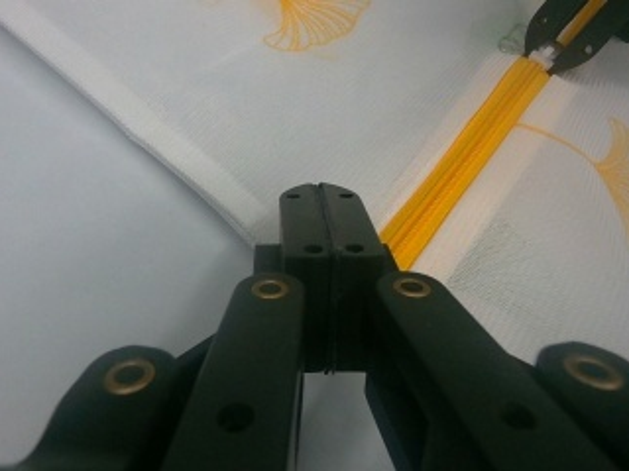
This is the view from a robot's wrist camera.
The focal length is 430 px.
From where this photo was taken, how far away is the point at x=59, y=161 (meters)? Reply in plain English.

Seen from the camera, the point at x=59, y=161 lies at a depth of 0.111 meters.

How far off is the point at x=431, y=24 from whoever took this picture (meters)? Reply in plain English.

The camera's distance to the point at x=431, y=24 comes out to 0.156 meters.

Give the depth of the point at x=504, y=432 relative to the camera. (Unit: meters) Reply in plain English.

Looking through the camera, the point at x=504, y=432 is about 0.046 meters away.

How far away from the viewer does the point at x=65, y=218 sit (meters)? Reply in plain English.

The estimated depth of the point at x=65, y=218 from the camera is 0.104 meters.

Estimate depth: the point at x=179, y=136. (Unit: meters) Reply in plain English.

The camera is separated from the point at x=179, y=136 by 0.120 meters.

Between the point at x=472, y=271 and the point at x=289, y=415, which is nearer the lens? Reply in plain English.

Of the point at x=472, y=271 and the point at x=289, y=415, the one nearer the lens is the point at x=289, y=415.

The point at x=431, y=24 and the point at x=65, y=218: distance (meters)? Reply in plain English.

A straight line from the point at x=431, y=24 to the point at x=65, y=218 would be 0.138 meters long.

Tell me how far it is between the point at x=179, y=136 and the point at x=472, y=271. (Unit: meters) Reply in plain English.

A straight line from the point at x=179, y=136 to the point at x=472, y=271 would be 0.089 meters long.

